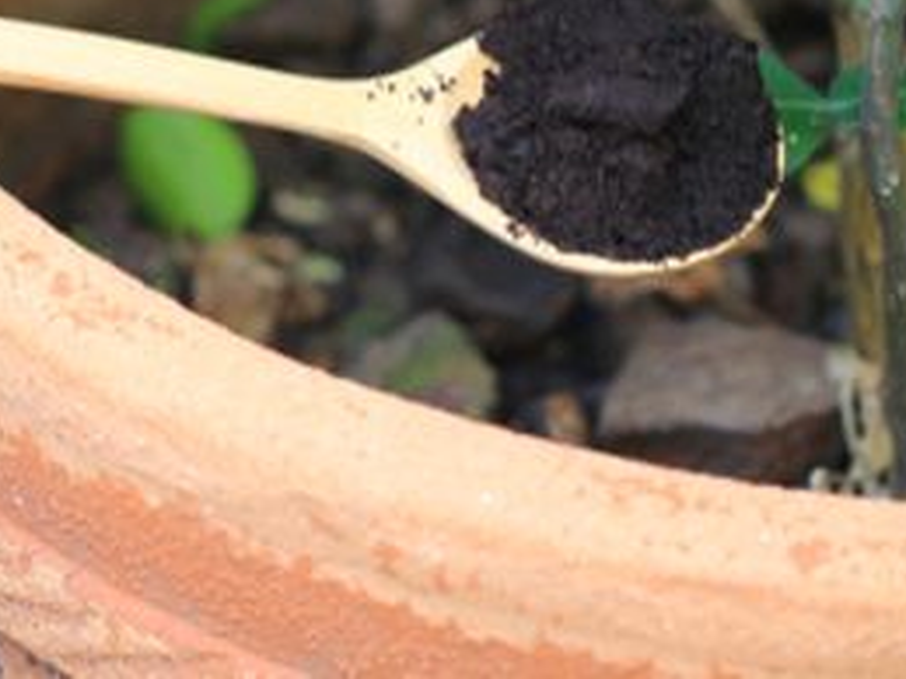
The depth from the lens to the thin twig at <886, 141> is 0.633 meters.
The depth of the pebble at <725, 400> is 0.733 meters.
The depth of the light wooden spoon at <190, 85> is 0.644 meters.
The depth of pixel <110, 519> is 0.602 meters.
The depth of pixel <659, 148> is 0.649 meters.
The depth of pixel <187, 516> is 0.593 meters.
